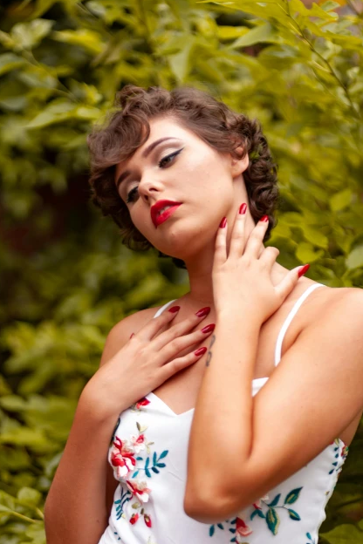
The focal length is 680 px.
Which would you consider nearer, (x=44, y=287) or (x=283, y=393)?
(x=283, y=393)

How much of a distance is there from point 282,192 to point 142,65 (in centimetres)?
96

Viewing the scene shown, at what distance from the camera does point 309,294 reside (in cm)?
120

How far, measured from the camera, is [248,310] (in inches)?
44.5

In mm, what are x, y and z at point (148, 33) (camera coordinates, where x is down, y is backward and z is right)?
(-717, -2056, -98)

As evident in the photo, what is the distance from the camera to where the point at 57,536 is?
1.32 metres

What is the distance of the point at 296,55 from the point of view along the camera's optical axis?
63.6 inches

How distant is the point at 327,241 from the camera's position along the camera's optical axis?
1.58 m

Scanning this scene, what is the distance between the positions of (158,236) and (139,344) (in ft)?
0.74

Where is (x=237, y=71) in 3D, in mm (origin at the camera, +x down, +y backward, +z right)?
(-759, -2595, 213)

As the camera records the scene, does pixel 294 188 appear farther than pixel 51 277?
No

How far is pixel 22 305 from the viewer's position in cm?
346

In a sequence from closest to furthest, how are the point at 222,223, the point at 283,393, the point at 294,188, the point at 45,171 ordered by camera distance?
the point at 283,393, the point at 222,223, the point at 294,188, the point at 45,171

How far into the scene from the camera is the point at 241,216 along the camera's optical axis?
128 centimetres

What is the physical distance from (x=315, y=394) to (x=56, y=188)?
2.48 meters

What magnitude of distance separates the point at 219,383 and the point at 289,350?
13 centimetres

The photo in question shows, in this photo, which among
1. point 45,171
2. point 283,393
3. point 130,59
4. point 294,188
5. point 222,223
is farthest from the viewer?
point 45,171

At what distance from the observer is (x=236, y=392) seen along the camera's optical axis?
1.03 meters

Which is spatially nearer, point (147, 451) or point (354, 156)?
point (147, 451)

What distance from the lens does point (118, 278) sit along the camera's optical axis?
2794 mm

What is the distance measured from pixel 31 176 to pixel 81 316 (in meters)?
0.83

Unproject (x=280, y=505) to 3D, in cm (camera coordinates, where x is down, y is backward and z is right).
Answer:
(38, -110, 16)

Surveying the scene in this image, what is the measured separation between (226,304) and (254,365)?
0.11 meters
